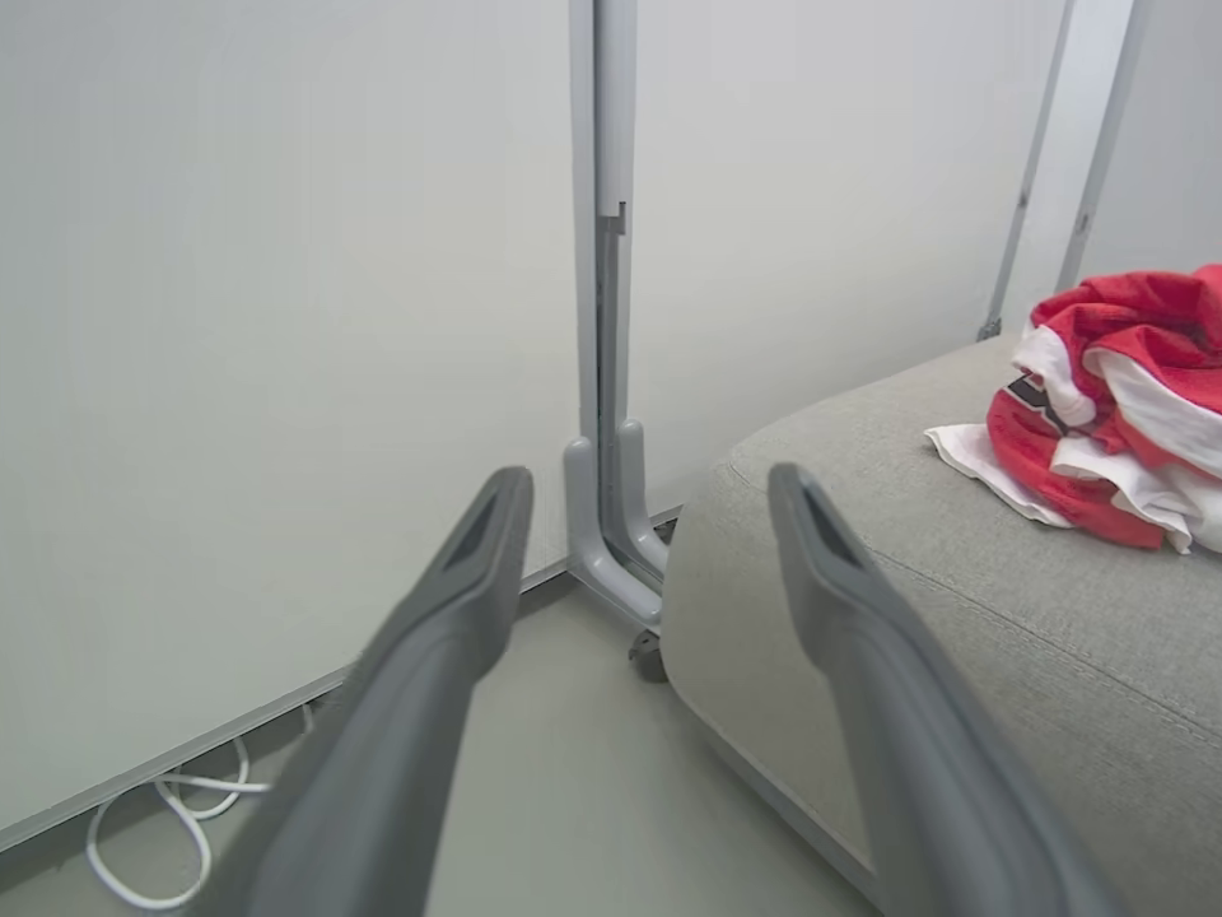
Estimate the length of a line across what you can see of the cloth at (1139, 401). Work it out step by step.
True size ≈ 16.4 cm
Opposite edges: (1123, 543), (1155, 273)
Apparent size = √((1155 - 1123)² + (543 - 273)²) = 272 px
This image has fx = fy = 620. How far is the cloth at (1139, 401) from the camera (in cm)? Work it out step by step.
Distance = focal length · true size / apparent size = 620 · 16.4 / 272 = 37.4 cm
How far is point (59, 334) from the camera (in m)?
0.39
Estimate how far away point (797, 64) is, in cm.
76.7
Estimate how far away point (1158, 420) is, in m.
0.34
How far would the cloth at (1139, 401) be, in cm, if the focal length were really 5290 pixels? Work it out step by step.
Distance = focal length · true size / apparent size = 5290 · 16.4 / 272 = 319.0 cm
